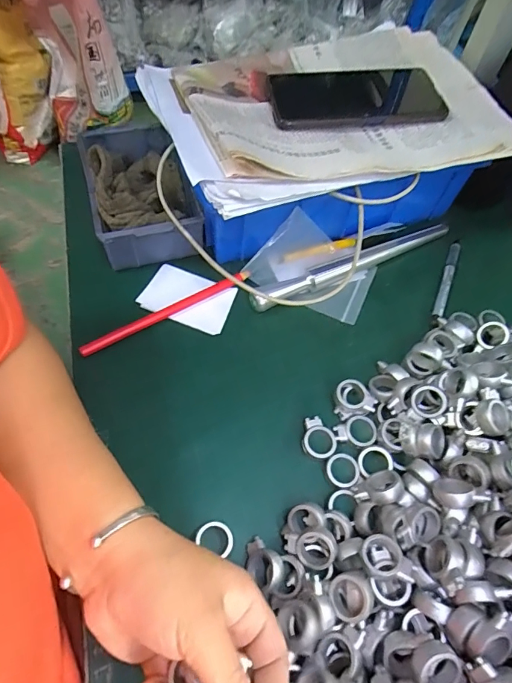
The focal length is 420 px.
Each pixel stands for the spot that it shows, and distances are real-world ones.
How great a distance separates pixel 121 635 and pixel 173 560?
4.9 centimetres

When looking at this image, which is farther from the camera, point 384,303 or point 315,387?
point 384,303

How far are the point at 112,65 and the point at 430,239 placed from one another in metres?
1.436

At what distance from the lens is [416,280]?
432mm

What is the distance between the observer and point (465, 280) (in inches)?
16.92

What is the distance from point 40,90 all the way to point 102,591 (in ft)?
6.363

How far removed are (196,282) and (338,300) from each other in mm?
139

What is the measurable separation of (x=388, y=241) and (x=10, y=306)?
0.345m

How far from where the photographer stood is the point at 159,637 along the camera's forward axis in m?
0.194

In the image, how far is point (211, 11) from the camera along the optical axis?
1586 mm

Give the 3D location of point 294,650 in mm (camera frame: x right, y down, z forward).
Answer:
(23, 179, 244)

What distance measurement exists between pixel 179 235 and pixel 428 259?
258mm

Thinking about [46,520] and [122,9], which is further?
[122,9]

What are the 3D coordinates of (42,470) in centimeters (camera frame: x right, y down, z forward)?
(-12.1, 7.3, 23.8)

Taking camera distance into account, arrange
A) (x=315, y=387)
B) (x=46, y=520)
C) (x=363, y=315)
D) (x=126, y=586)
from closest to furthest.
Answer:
(x=126, y=586) < (x=46, y=520) < (x=315, y=387) < (x=363, y=315)

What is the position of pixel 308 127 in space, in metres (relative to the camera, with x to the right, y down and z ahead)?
(0.046, -0.190, 0.373)

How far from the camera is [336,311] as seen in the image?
1.323ft

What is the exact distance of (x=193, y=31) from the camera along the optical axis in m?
1.701

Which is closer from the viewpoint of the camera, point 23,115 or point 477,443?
point 477,443

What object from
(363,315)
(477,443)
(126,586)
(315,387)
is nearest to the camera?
(126,586)

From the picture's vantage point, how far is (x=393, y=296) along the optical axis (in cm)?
42.3

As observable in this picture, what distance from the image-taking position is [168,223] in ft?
1.208

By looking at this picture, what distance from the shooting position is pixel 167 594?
0.198 meters
